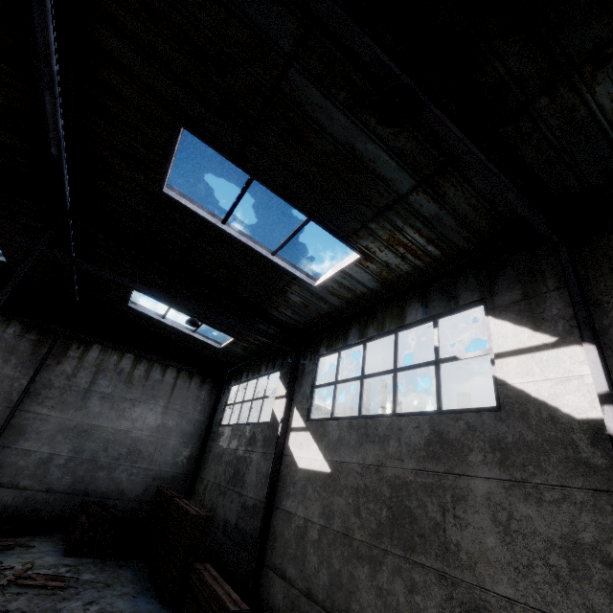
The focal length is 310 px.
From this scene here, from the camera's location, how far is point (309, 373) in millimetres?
10008

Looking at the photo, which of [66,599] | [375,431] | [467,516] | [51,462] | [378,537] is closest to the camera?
[467,516]

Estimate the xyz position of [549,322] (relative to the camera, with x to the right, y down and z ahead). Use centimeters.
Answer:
(373, 24, 471)

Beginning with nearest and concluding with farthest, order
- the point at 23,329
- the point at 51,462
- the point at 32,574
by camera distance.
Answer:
the point at 32,574 < the point at 51,462 < the point at 23,329

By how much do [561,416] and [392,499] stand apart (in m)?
3.26

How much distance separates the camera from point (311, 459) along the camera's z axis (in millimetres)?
8211

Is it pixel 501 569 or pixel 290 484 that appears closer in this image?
pixel 501 569

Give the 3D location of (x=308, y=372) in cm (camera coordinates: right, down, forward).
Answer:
(8, 216, 1008)

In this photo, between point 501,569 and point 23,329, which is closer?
point 501,569

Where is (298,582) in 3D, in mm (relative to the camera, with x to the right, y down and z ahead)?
(-184, 6233, 6914)

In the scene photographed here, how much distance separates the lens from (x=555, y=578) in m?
3.61

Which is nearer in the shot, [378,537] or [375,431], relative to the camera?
[378,537]

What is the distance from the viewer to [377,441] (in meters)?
6.59

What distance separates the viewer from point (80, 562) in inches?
369

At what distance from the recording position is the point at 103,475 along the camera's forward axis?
43.5 feet

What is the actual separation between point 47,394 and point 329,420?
12.7m

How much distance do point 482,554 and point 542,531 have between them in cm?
92

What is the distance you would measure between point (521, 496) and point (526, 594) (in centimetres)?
105

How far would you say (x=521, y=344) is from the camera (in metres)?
4.92

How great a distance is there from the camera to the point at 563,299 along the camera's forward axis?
15.3 feet

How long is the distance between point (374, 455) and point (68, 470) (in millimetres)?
13390

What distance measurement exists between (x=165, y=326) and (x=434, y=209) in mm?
12642

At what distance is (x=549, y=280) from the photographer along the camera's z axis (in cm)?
495
